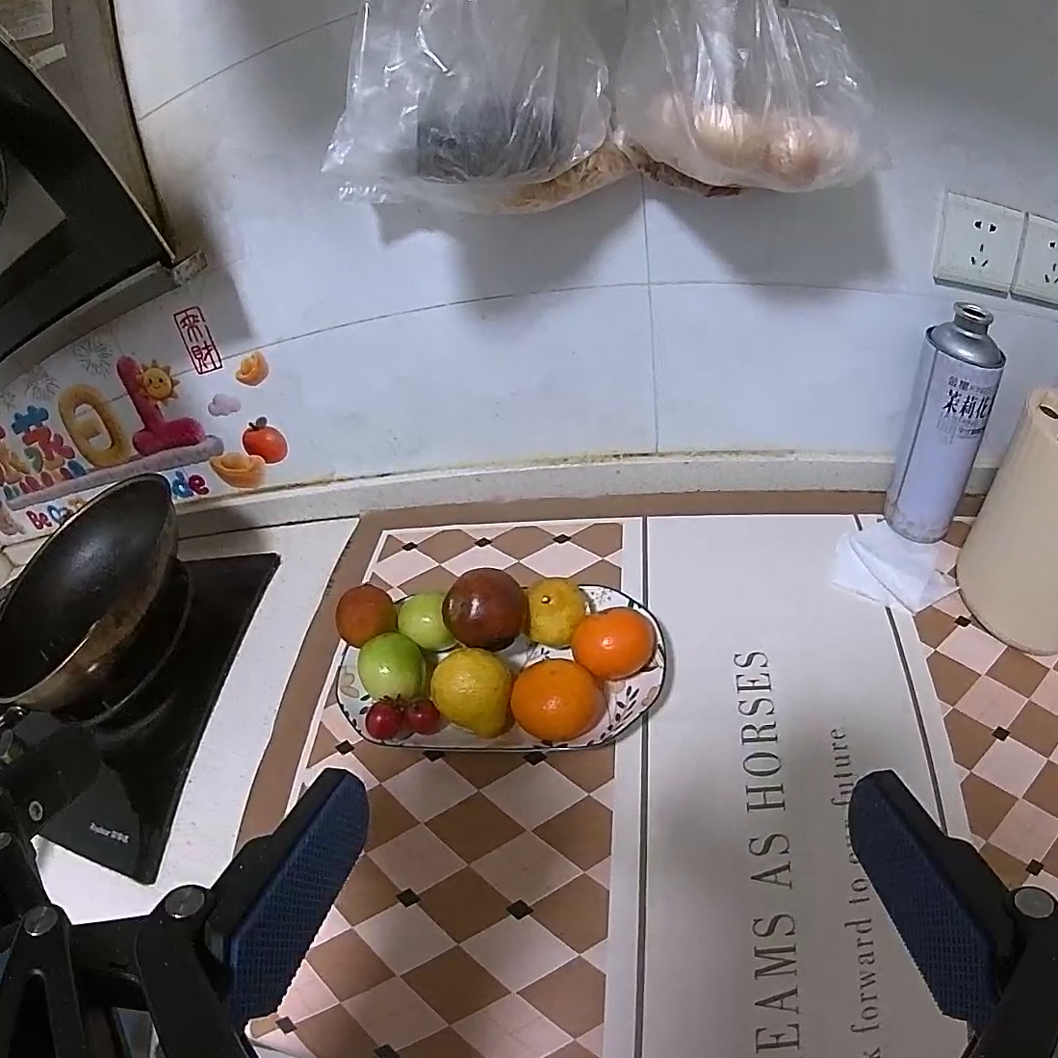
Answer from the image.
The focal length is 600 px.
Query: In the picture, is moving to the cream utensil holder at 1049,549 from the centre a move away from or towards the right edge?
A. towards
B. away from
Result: A. towards
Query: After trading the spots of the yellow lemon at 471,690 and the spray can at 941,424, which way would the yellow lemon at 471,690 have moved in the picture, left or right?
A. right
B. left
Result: A. right
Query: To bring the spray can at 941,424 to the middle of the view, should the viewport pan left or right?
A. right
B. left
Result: A. right
